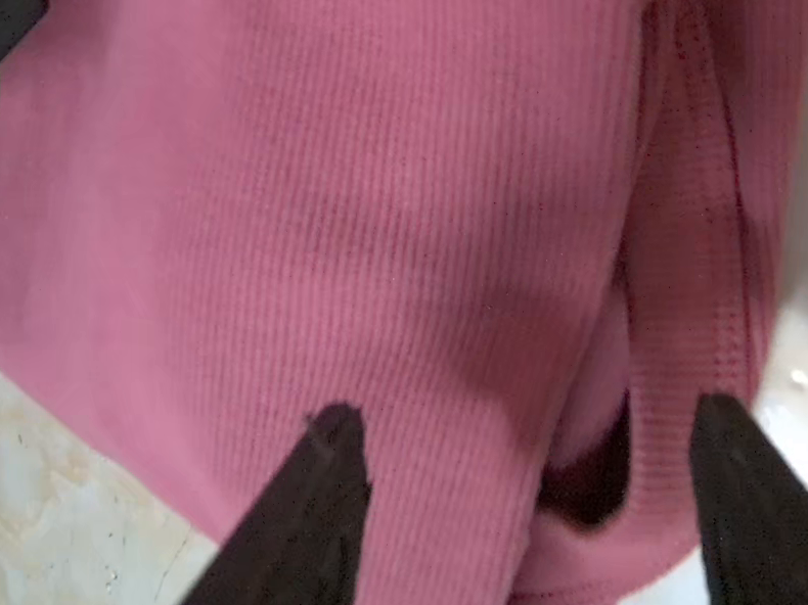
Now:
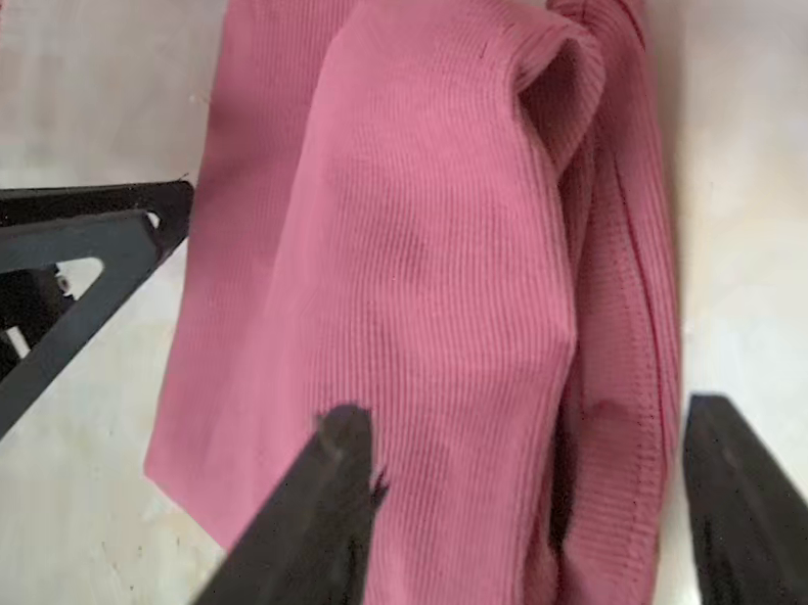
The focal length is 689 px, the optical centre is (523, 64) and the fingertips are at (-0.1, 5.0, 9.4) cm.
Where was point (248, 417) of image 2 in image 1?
[81, 274]
